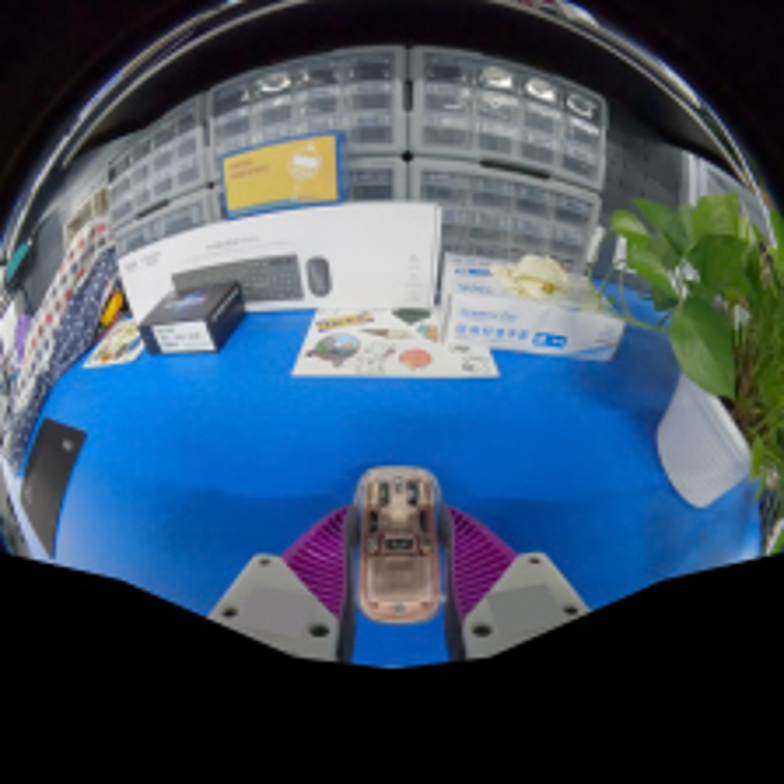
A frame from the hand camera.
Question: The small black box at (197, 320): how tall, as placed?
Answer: 0.055 meters

